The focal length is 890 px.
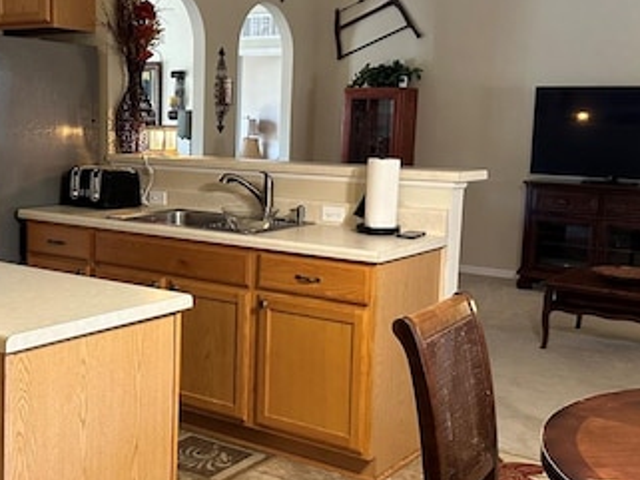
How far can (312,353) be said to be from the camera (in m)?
3.17

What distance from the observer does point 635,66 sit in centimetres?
698

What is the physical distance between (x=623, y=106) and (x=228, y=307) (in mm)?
4517

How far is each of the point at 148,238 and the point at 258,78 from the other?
6605 mm

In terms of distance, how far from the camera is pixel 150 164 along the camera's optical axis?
170 inches

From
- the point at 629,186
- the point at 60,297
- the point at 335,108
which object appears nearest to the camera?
the point at 60,297

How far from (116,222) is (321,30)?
4.96 m

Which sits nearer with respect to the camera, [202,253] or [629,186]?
[202,253]

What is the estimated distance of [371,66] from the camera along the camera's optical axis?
309 inches

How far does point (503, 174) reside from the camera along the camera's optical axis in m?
7.53

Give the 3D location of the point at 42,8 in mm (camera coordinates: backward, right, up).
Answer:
(-4255, -1368, 1147)

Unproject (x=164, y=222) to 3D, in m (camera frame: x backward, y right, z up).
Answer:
(-3.95, -0.70, 0.08)

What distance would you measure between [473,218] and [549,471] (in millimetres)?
6182

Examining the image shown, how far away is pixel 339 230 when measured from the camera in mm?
3562

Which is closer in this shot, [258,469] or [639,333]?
[258,469]

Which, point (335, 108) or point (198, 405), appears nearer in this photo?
point (198, 405)

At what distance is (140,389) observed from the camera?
80.8 inches

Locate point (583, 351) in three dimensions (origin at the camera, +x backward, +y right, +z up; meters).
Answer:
(-5.34, 1.49, -0.64)

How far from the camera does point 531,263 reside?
7150mm

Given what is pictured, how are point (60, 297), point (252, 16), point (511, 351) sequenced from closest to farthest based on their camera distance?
point (60, 297), point (511, 351), point (252, 16)

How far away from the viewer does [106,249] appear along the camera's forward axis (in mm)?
3689

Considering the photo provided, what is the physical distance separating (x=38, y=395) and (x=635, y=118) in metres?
5.93

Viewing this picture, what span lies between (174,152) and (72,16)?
35.2 inches
